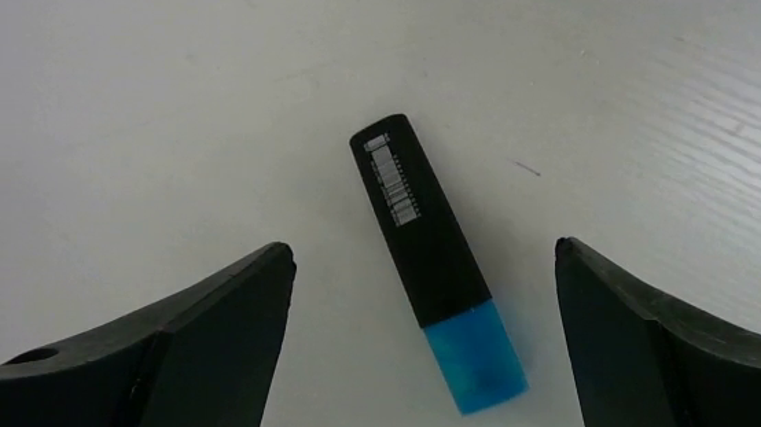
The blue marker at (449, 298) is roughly 2.4 cm across.
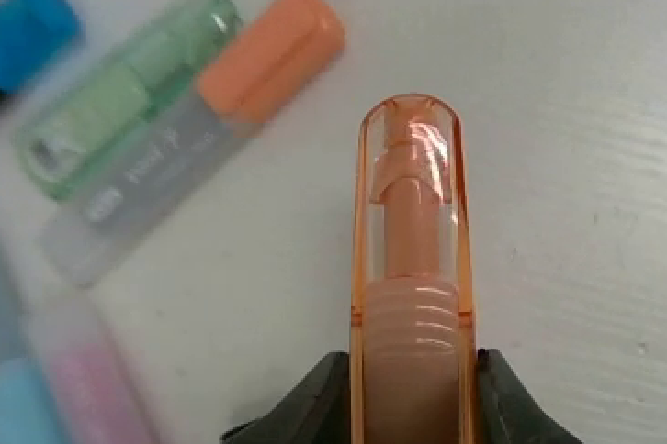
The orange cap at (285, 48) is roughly 2.3 cm across.
